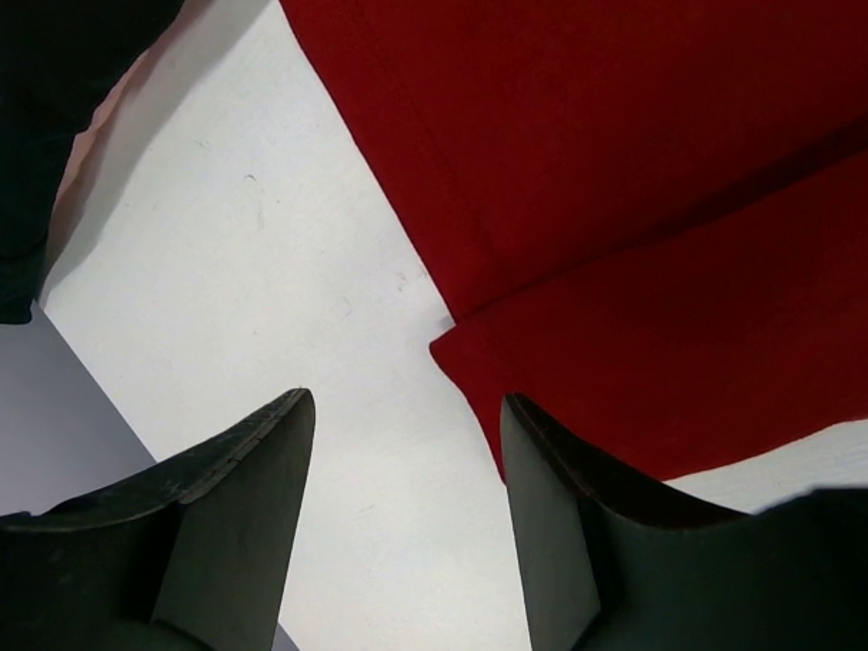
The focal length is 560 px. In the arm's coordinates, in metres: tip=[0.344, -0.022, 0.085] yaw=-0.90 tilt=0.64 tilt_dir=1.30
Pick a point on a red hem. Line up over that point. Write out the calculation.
Red hem: at (548, 373)
Where the gripper would land: (482, 326)
Gap right in the picture ≈ 0.025 m
Gap up in the picture ≈ -0.013 m
Picture right, in the arm's axes = (cos(yaw), sin(yaw)) = (cos(-0.90), sin(-0.90)) = (0.622, -0.783)
Picture up, in the arm's axes = (-sin(yaw), cos(yaw)) = (0.783, 0.622)
Move = gap right × picture right + gap up × picture up = 0.025 × (0.622, -0.783) + (-0.013) × (0.783, 0.622) = (0.005, -0.028) m
New position = tip + move = (0.344, -0.022) + (0.005, -0.028) = (0.349, -0.050) m
Distance to move = √(0.005² + (-0.028)²) = 0.028 m
Lined up before the move (within 0.02 m)? 0.028 ≥ 0.02, so no
